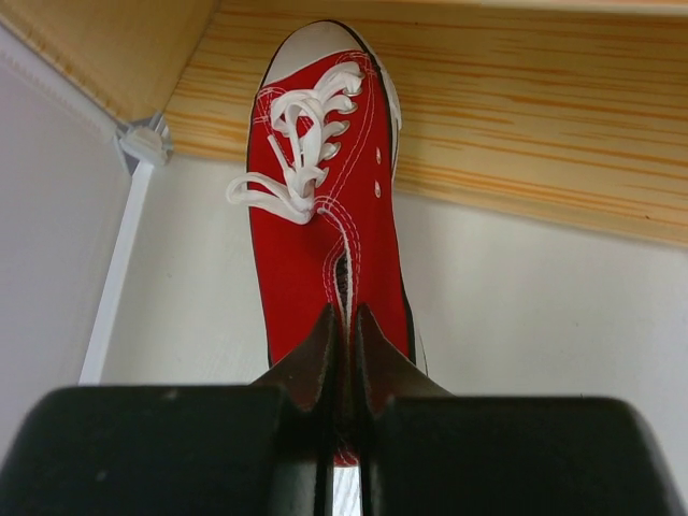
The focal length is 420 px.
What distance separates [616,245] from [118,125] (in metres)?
0.34

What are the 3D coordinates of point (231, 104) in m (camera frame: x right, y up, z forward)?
(-0.091, 0.118, 0.321)

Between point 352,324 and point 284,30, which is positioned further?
point 284,30

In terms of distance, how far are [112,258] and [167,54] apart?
161 mm

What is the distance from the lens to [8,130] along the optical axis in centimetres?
23.0

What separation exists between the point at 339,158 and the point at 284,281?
5.6cm

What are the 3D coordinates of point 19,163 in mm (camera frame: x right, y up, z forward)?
(-188, 55, 237)

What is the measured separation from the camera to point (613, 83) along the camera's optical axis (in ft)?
0.85

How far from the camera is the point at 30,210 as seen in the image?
243mm

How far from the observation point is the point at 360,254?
15.3 centimetres

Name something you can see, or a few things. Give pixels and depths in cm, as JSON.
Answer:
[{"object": "red shoe", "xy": [312, 204], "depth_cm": 16.9}]

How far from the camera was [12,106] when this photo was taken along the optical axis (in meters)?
0.23

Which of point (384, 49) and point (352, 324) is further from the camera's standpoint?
point (384, 49)

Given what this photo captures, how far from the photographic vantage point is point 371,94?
19.5cm

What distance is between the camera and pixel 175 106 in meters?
0.33

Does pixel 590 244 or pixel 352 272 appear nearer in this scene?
pixel 352 272

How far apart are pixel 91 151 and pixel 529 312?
0.986ft

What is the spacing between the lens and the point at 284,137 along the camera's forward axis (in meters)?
0.20
